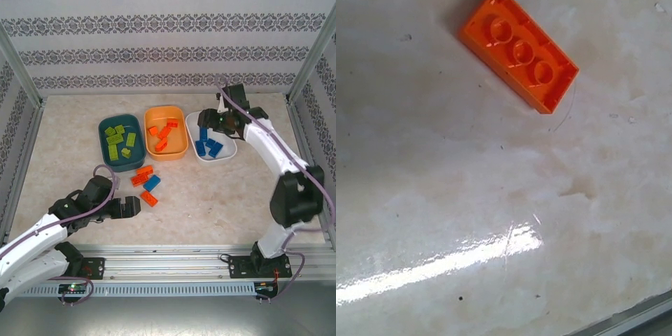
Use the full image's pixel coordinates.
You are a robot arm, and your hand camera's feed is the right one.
(1) From where this photo was taken, how far away is the small studded orange-red plastic brick located at (520,61)? Round it.
Solution: 19 cm.
(2) For my lab report, what is the width of the small studded orange-red plastic brick located at (520,61)? Round it.
Solution: 3 cm.
(3) How long is the small studded orange-red plastic brick located at (520,61) please? Round it.
Solution: 6 cm.
